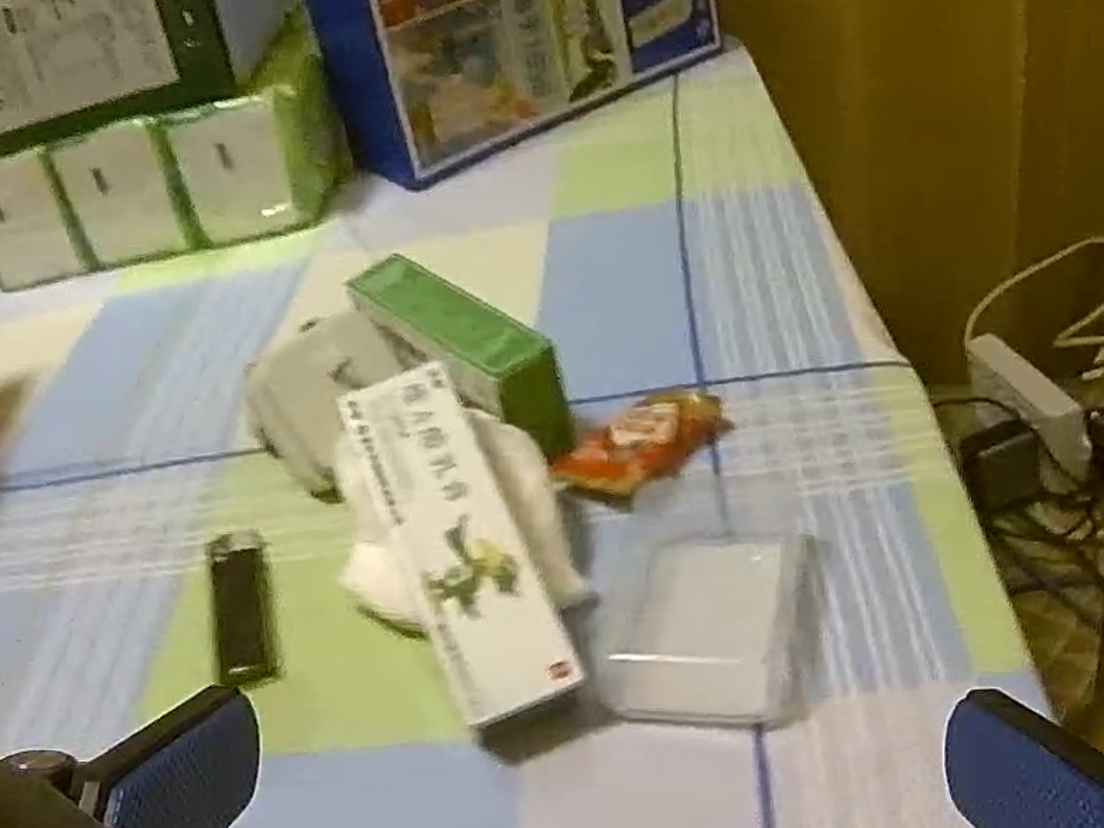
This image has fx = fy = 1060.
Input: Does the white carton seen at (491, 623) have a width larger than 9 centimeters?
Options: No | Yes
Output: No
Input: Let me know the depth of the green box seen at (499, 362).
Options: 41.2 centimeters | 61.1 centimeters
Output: 41.2 centimeters
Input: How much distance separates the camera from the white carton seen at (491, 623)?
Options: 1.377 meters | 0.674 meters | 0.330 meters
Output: 0.330 meters
